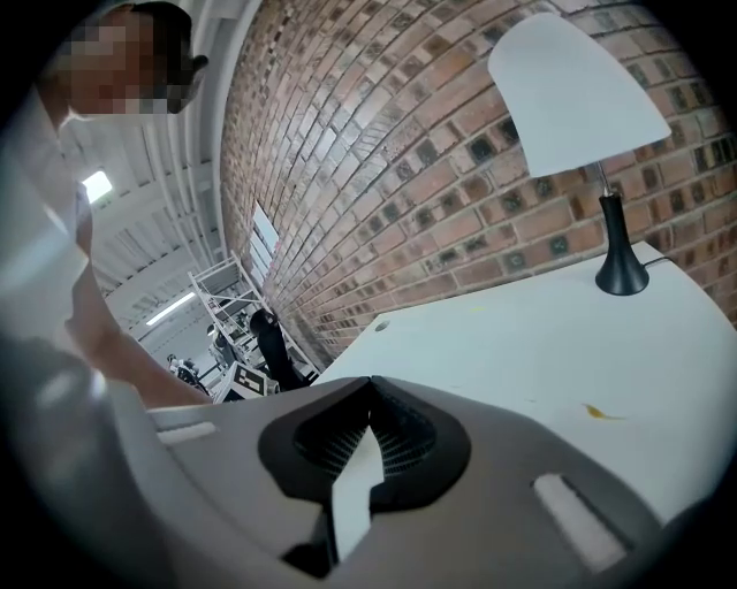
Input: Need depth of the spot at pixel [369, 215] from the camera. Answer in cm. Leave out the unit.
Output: 49.7
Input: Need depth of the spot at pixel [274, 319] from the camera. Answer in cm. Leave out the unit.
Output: 129.1
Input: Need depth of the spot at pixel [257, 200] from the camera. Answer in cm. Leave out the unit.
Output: 89.7
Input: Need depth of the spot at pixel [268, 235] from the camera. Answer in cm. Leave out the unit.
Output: 101.3
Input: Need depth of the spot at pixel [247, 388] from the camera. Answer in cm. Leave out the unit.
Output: 19.6
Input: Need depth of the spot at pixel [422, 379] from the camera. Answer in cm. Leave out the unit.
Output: 27.2
